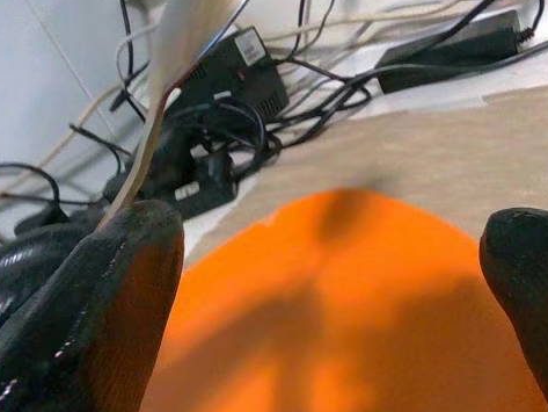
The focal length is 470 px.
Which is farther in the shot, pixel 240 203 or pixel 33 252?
pixel 240 203

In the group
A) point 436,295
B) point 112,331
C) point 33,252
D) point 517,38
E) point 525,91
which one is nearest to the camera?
point 112,331

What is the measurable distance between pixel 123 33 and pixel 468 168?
561mm

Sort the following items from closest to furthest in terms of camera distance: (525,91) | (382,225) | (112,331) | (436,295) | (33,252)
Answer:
(112,331)
(33,252)
(436,295)
(382,225)
(525,91)

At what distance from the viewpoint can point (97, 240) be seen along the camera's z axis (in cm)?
7.6

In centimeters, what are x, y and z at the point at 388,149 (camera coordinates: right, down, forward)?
(8.9, -4.4, 35.4)

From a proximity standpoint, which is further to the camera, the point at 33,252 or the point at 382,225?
the point at 382,225

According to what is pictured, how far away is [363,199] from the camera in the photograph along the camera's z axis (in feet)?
0.914

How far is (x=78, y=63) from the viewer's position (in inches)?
24.80

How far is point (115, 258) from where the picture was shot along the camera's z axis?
0.072 m

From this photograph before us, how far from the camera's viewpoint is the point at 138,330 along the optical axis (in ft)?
0.249

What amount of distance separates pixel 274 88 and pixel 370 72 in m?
0.153

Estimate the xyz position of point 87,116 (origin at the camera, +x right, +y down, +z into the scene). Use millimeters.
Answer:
(-235, -114, 596)

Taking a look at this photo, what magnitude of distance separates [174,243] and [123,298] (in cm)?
2.4

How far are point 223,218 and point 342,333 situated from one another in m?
0.200

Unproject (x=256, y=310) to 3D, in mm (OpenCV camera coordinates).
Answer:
(-9, 56, 254)

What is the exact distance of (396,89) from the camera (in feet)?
1.487

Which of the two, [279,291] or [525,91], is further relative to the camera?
[525,91]

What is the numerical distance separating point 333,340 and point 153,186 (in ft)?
0.813

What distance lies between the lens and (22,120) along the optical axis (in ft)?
1.927

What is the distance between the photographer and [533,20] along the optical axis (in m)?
0.380

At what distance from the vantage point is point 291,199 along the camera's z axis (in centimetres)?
35.8

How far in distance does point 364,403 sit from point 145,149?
0.128 metres
